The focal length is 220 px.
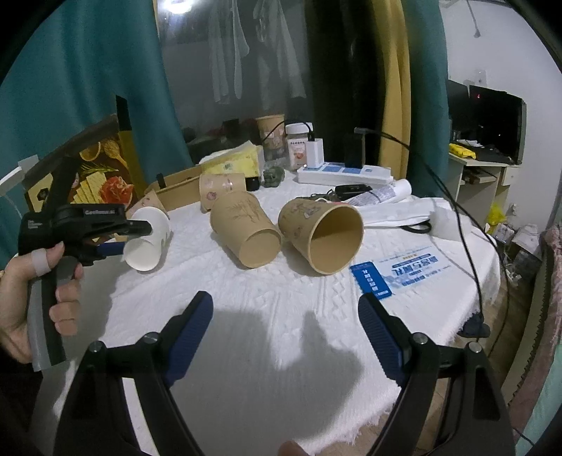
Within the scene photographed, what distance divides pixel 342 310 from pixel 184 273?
0.651 feet

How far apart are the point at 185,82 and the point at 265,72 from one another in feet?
1.394

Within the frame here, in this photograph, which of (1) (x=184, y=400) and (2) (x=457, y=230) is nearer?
(1) (x=184, y=400)

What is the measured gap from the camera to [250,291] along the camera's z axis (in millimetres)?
223

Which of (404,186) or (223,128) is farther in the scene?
(223,128)

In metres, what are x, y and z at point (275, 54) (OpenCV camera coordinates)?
(-0.051, -0.947, 0.838)

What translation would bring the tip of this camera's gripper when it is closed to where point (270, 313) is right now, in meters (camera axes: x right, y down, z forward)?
(-0.015, 0.039, 0.067)

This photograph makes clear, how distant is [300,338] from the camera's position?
170mm

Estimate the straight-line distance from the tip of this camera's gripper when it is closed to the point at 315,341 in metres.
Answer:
0.070

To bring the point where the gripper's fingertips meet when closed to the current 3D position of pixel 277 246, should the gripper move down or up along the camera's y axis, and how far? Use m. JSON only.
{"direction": "up", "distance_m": 0.022}

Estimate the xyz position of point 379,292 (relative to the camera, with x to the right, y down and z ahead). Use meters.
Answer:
(0.093, 0.057, 0.195)

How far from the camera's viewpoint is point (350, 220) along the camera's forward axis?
0.228 metres

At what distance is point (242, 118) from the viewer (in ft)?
2.862

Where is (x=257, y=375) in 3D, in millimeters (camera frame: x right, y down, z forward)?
(-22, 113, 145)

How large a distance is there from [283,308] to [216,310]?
0.070 m

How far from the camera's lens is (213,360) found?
0.158 metres

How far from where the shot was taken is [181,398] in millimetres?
125

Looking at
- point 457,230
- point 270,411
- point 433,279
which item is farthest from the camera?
point 457,230

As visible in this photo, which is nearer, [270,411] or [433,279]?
[270,411]

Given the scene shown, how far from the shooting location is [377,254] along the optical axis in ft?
0.783

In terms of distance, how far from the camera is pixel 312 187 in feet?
1.387

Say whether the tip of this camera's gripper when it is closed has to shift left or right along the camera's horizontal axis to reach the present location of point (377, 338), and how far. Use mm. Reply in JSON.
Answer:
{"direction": "right", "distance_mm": 41}

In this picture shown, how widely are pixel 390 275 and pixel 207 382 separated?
8.13 inches

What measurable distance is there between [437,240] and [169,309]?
34.6 centimetres

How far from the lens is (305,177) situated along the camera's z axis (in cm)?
43.3

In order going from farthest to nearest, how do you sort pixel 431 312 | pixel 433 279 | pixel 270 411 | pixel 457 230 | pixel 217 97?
pixel 217 97 > pixel 457 230 > pixel 433 279 > pixel 431 312 > pixel 270 411

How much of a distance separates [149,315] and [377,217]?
1.047ft
